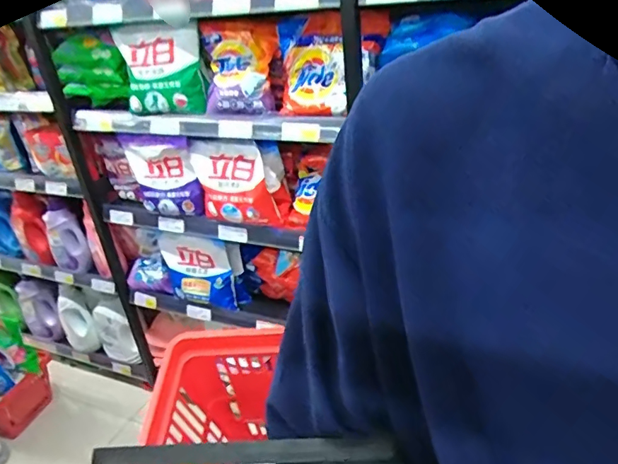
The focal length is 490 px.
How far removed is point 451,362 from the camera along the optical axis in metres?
0.247

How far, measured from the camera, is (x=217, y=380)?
2.216 feet

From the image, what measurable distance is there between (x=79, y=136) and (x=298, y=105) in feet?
2.192

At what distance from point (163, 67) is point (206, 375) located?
84.8 cm

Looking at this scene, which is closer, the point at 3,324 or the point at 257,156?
the point at 257,156

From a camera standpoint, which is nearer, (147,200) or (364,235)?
(364,235)

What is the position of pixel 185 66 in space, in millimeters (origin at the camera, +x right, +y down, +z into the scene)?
(-306, -411, 1213)

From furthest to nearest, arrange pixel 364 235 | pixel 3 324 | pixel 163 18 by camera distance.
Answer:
pixel 3 324
pixel 163 18
pixel 364 235

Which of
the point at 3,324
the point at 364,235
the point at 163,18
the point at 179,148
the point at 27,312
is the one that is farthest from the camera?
the point at 27,312

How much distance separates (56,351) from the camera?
1929 millimetres

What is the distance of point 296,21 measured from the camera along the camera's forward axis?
44.02 inches

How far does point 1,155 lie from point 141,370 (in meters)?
0.916

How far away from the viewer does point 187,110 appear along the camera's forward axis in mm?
1240

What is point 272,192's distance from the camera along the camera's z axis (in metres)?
1.239

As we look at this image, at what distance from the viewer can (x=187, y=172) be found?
1.332 metres

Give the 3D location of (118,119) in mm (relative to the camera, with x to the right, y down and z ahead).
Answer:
(-546, -323, 1404)

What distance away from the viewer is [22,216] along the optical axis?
68.04 inches

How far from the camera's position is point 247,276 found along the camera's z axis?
1.514m

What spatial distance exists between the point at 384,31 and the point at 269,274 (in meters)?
0.809

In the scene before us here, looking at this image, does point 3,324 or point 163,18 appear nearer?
point 163,18

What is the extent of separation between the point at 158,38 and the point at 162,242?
0.574 m

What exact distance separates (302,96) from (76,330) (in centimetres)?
138.6

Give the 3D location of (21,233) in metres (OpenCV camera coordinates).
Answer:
(-1.034, 0.006, 1.762)
